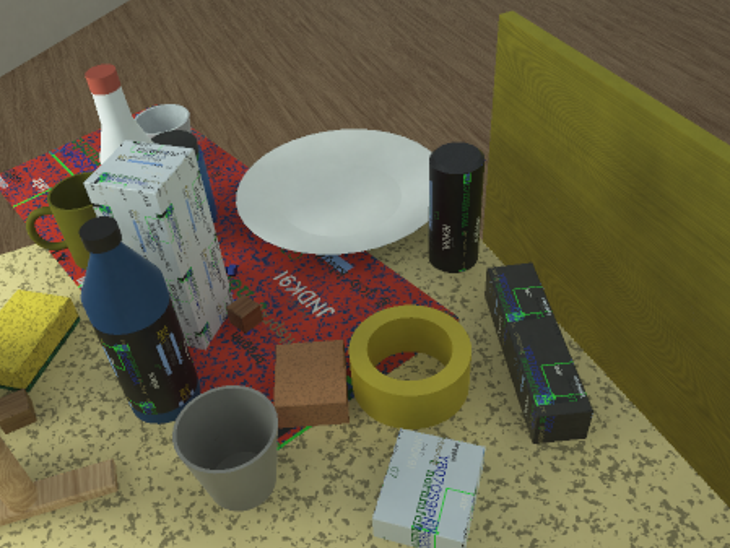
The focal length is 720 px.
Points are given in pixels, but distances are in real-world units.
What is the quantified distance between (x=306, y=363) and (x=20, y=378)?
0.285 metres

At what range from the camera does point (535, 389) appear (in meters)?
0.613

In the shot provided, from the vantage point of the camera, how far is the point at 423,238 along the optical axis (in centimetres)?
83.1

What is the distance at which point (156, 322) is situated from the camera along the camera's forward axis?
1.909 feet

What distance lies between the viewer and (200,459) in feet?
1.927

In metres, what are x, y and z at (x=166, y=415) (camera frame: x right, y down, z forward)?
(-0.184, 0.131, 0.647)

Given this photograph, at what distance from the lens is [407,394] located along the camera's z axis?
0.605 meters

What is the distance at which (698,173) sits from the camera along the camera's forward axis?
29.20 inches

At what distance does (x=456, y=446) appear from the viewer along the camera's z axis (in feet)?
1.925

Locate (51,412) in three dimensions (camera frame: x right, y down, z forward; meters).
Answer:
(-0.306, 0.134, 0.671)

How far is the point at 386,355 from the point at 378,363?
0.011 metres

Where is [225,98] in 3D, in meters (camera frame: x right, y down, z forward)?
(-0.541, -0.676, 2.770)

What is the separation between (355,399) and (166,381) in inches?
6.84

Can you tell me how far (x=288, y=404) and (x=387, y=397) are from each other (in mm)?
88

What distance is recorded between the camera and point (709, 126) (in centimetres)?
239.3

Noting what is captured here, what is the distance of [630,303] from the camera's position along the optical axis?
0.909 metres
